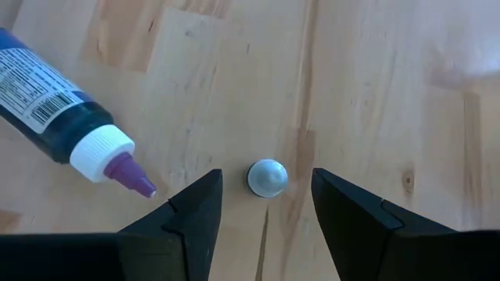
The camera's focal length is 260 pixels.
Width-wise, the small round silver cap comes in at 0.023 metres.
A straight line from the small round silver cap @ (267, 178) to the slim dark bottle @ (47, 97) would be 0.114 metres long.
